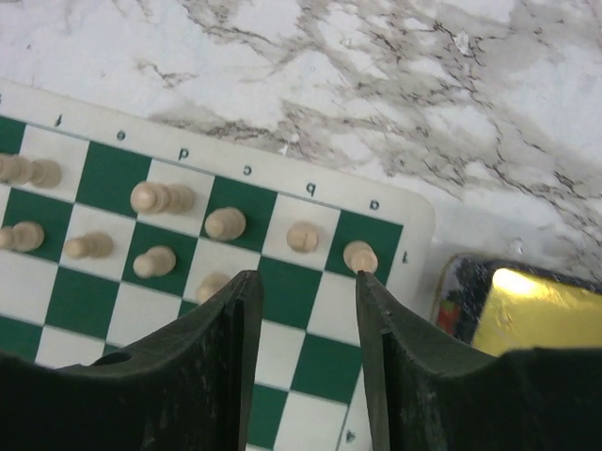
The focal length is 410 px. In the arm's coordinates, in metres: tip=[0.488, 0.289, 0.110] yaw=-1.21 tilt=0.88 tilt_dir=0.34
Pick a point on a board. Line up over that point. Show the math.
Board: pixel (39, 304)
Going straight down, the gripper lands at: (310, 261)
Error right in the image ≈ -0.158 m
Error up in the image ≈ -0.024 m
Image right, in the arm's axes = (cos(yaw), sin(yaw)) = (cos(-1.21), sin(-1.21)) = (0.353, -0.936)
Image up, in the arm's axes = (-sin(yaw), cos(yaw)) = (0.936, 0.353)
Move = error right × image right + error up × image up = -0.158 × (0.353, -0.936) + (-0.024) × (0.936, 0.353) = (-0.078, 0.139) m
Target = tip + move = (0.488, 0.289) + (-0.078, 0.139) = (0.410, 0.428) m
Distance to move = √((-0.078)² + 0.139²) = 0.159 m
Lined up before moving (within 0.02 m)? 0.159 ≥ 0.02, so no
